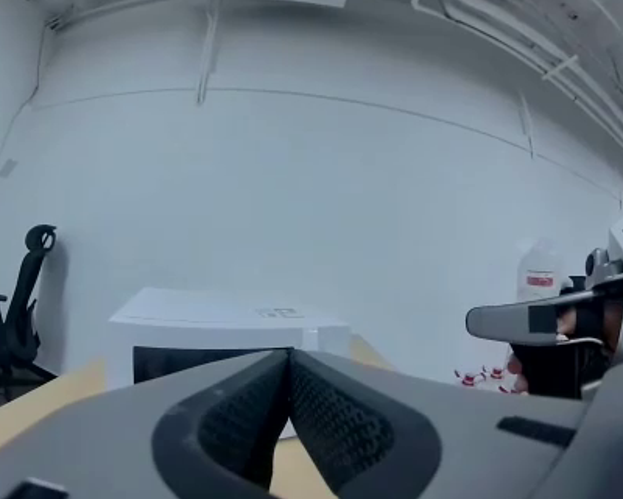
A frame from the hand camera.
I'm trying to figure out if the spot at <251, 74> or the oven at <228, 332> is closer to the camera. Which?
the oven at <228, 332>

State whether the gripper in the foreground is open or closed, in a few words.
closed, fingertips touching

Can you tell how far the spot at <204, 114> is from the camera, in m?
1.28 m

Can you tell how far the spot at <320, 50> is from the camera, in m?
1.41 m

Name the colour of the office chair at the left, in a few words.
black

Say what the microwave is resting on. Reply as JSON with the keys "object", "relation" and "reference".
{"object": "microwave", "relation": "on", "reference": "table"}

